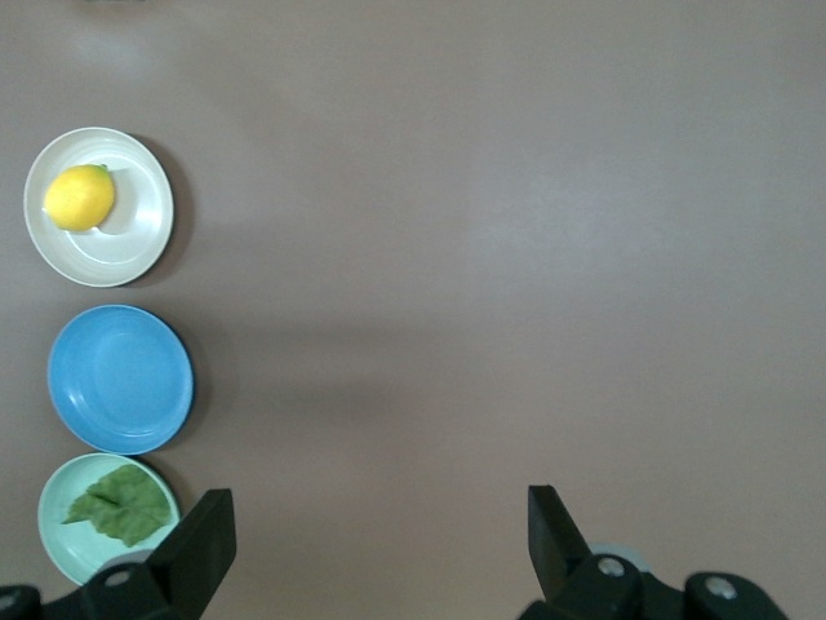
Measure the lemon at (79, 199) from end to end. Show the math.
True span ≈ 7.6 cm
Opposite edges: (79, 165), (79, 230)
Span in pixels = 230 - 165 = 65 px
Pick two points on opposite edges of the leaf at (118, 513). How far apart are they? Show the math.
True span ≈ 9.8 cm
Opposite edges: (96, 483), (138, 541)
Span in pixels = √((138 - 96)² + (541 - 483)²) = 72 px
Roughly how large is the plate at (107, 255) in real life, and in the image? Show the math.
True span ≈ 19.5 cm
Opposite edges: (98, 128), (98, 286)
Span in pixels = 286 - 128 = 158 px
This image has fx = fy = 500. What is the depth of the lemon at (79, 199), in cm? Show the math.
Depth = focal length · true span / span in pixels = 500 · 7.6 / 65 = 58.5 cm
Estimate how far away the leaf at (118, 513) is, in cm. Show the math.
Depth = focal length · true span / span in pixels = 500 · 9.8 / 72 = 68.1 cm
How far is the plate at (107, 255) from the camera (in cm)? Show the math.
Depth = focal length · true span / span in pixels = 500 · 19.5 / 158 = 61.7 cm
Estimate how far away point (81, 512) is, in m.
0.674
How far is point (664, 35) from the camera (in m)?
0.556
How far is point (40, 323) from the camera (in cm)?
67.0
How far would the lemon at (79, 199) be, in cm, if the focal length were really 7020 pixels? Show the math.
Depth = focal length · true span / span in pixels = 7020 · 7.6 / 65 = 820.8 cm
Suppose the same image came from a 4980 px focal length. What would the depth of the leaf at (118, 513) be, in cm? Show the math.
Depth = focal length · true span / span in pixels = 4980 · 9.8 / 72 = 677.8 cm
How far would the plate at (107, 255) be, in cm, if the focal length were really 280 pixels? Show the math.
Depth = focal length · true span / span in pixels = 280 · 19.5 / 158 = 34.6 cm
